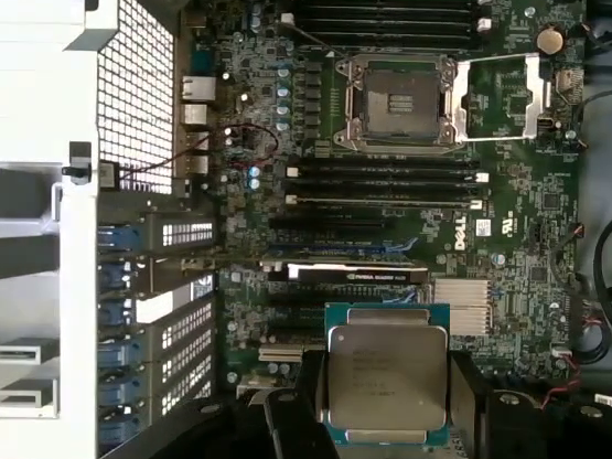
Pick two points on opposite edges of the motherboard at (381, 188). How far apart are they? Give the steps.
True size ≈ 29.4 cm
Endpoints: (204, 188), (576, 188)
Apparent size = 576 − 204 = 372 px
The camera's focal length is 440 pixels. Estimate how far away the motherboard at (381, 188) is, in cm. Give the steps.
Distance = focal length × true size ÷ apparent size = 440 × 29.4 ÷ 372 = 34.8 cm
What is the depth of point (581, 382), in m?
0.356
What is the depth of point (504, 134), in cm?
34.3
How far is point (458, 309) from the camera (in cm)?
34.2
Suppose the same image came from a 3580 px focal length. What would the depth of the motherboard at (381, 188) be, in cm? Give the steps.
Distance = focal length × true size ÷ apparent size = 3580 × 29.4 ÷ 372 = 282.9 cm
